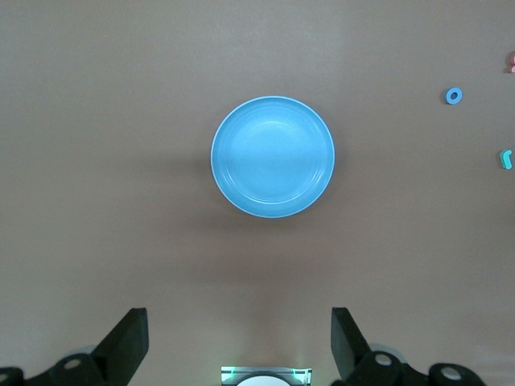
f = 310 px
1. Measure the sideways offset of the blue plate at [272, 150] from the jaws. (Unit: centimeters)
right 3.0 centimetres
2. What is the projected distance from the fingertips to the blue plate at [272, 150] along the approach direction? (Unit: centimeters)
approx. 35.7 centimetres
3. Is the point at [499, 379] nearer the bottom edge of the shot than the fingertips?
yes
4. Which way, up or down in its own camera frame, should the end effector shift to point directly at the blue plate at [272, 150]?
up
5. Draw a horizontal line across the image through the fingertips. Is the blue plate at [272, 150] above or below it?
above
